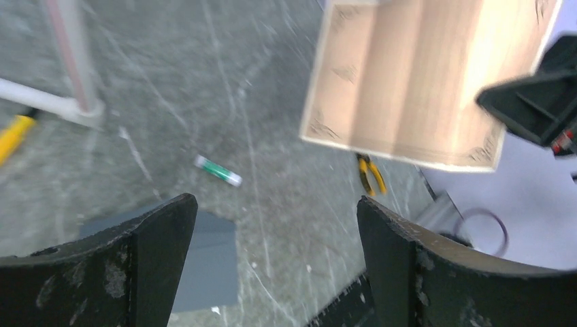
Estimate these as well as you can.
To center on the glue stick, the arm must translate left.
The forward offset of the glue stick from the gripper's fingertips along the tool axis is 22.6 cm.
